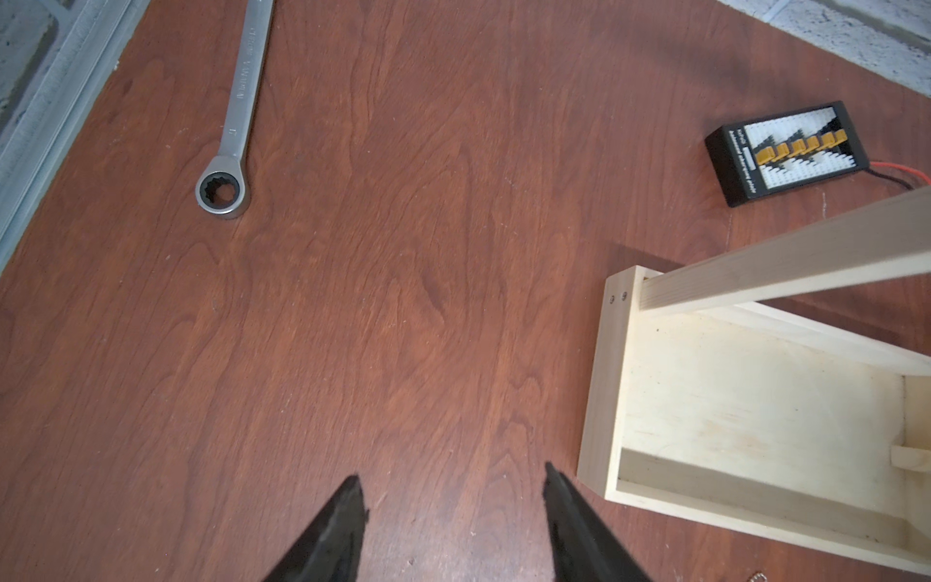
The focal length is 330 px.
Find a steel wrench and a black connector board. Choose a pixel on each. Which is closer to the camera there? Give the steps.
Steel wrench: pixel (224, 168), depth ~ 23.6 cm
Black connector board: pixel (774, 154), depth ~ 29.1 cm
Compare the depths: 23.6 < 29.1
Answer: steel wrench
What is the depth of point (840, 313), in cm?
29.9
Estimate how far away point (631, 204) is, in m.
0.29
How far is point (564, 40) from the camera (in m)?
0.31
